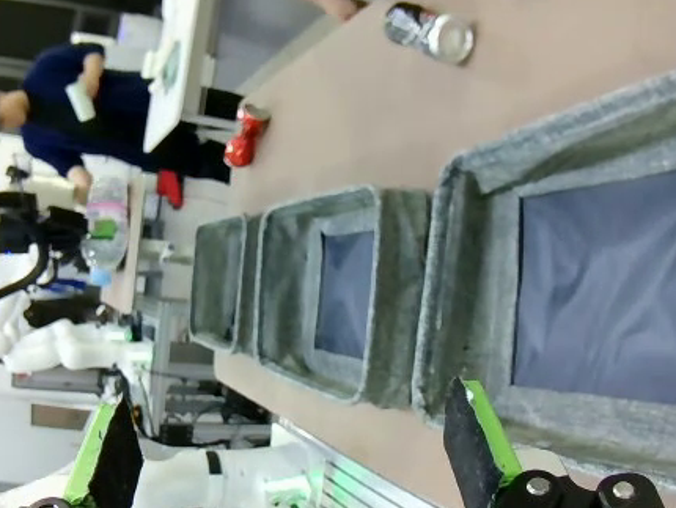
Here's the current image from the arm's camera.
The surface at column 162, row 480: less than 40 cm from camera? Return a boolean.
false

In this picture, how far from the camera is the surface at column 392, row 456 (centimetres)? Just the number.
60.2

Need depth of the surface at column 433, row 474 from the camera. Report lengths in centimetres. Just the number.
54.0

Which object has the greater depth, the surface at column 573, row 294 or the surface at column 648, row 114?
surface at column 573, row 294

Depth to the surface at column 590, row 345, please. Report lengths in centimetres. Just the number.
39.6

